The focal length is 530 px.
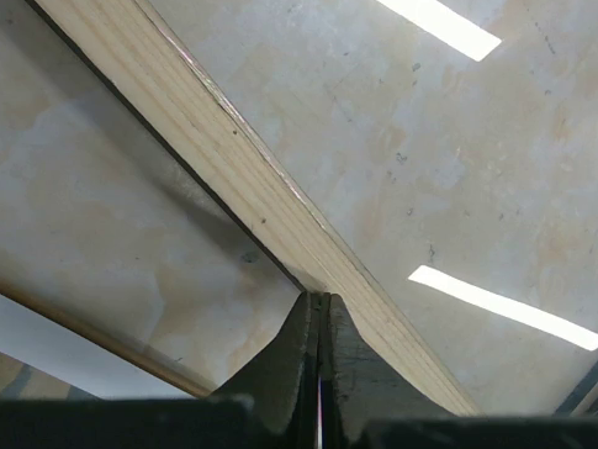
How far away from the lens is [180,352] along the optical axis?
0.510ft

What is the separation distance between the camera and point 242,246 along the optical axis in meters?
0.16

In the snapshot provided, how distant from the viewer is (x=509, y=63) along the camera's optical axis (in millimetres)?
181

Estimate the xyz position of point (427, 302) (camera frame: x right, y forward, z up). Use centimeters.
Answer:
(4.7, 19.3, -2.9)

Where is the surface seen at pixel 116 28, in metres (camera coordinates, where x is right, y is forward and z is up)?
(-0.038, 0.112, 0.040)

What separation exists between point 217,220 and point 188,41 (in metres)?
0.05

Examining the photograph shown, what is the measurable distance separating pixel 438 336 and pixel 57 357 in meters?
0.13

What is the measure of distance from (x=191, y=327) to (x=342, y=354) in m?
0.07

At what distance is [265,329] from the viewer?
166mm

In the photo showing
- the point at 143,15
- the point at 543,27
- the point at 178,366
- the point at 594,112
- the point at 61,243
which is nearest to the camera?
the point at 143,15

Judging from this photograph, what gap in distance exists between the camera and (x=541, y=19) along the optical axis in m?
0.18

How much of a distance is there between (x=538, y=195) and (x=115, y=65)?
0.16 m

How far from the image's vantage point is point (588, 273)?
0.758 ft

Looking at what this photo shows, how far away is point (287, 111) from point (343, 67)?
0.02 m

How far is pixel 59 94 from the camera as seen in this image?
12.5 cm

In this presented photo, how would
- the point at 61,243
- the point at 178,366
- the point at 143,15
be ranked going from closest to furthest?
the point at 143,15 < the point at 61,243 < the point at 178,366

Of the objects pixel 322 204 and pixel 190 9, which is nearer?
pixel 190 9

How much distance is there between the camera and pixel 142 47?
11.5 centimetres

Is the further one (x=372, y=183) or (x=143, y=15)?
(x=372, y=183)

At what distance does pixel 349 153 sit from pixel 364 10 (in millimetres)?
41

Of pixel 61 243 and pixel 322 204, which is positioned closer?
pixel 61 243

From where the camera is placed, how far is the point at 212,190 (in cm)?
12.8

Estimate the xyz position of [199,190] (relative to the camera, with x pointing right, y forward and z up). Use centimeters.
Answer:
(-2.7, 14.6, 0.9)
